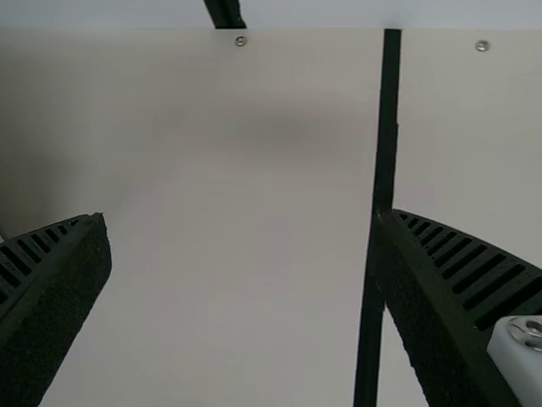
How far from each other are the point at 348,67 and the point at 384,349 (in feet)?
0.91

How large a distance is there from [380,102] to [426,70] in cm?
5.9

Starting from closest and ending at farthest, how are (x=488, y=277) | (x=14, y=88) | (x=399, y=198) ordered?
1. (x=488, y=277)
2. (x=399, y=198)
3. (x=14, y=88)

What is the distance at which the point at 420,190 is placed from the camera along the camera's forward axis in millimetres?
353

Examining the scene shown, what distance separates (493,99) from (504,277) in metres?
0.35

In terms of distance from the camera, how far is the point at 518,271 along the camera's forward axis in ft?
0.27

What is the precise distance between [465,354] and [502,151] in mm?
347

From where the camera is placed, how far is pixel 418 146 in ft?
1.20

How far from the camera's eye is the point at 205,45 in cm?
44.4

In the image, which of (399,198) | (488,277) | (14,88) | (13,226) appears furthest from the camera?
(14,88)

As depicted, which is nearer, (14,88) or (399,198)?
(399,198)

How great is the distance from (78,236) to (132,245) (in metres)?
0.30

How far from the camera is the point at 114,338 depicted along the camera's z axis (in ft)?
1.17

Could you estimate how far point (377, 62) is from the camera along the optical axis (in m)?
0.40

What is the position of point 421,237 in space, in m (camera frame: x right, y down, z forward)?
(0.039, 0.009, 0.098)

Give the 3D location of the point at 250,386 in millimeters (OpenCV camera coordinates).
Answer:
(-17, 156, 326)

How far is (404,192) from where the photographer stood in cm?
35.5

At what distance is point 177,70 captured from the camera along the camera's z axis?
0.44m

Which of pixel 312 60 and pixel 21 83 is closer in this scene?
pixel 312 60

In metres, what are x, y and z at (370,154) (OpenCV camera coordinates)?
(0.096, -0.048, 0.371)

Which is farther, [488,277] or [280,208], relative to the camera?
[280,208]

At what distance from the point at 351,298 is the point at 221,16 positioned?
1.103 ft

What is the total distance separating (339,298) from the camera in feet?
1.10
